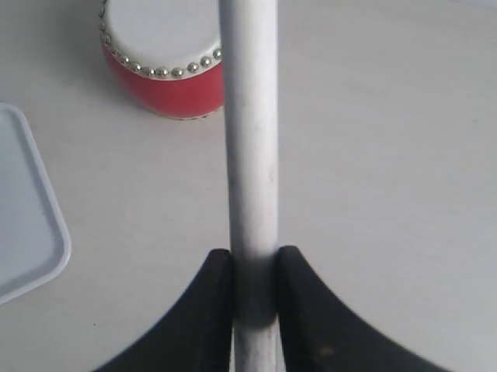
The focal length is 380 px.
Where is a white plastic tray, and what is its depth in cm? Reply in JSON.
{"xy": [35, 242], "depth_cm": 37.2}
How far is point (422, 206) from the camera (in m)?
0.380
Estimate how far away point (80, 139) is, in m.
0.401
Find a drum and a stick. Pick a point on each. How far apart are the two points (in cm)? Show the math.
Drum: at (161, 44), depth: about 31.1 cm
Stick: at (249, 27), depth: about 8.5 cm
Gap across the image: about 9.9 cm
Depth gap = 31.1 - 8.5 = 22.6 cm
Total distance = sqrt(gap across the image^2 + depth gap^2) = sqrt(9.9^2 + 22.6^2) = 24.7 cm
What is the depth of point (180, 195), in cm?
38.5
